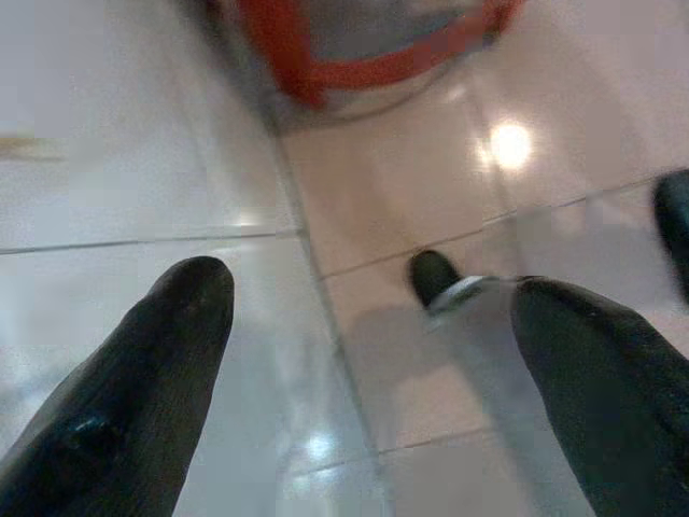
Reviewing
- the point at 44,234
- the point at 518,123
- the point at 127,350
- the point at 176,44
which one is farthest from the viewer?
the point at 518,123

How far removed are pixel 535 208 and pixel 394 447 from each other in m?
0.408

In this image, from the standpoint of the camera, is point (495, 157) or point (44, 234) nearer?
point (44, 234)

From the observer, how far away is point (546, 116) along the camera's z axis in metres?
0.608

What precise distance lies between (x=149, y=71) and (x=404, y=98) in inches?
14.42

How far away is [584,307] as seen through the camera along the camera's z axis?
7.9 centimetres

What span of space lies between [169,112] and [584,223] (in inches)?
21.41

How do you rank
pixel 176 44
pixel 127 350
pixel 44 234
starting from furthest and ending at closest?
1. pixel 176 44
2. pixel 44 234
3. pixel 127 350

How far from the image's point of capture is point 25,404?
174 mm

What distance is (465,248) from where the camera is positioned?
63.4 cm

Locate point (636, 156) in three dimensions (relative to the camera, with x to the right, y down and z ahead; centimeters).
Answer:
(39.4, -14.3, 59.6)

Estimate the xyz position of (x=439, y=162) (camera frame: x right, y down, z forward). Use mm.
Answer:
(131, -142, 630)

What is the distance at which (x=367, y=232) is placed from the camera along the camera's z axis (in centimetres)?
65.0

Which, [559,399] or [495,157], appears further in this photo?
[495,157]

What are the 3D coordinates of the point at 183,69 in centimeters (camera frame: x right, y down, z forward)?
(-16.6, -19.3, 43.8)

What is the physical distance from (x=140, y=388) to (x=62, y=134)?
0.242 meters

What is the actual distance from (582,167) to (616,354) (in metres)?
0.626

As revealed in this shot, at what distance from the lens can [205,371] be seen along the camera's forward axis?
0.085 metres

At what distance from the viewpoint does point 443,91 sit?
62.2cm

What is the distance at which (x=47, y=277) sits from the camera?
20.3cm

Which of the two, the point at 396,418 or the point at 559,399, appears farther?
the point at 396,418

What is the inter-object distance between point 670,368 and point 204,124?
0.457 m

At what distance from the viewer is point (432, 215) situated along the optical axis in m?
0.637
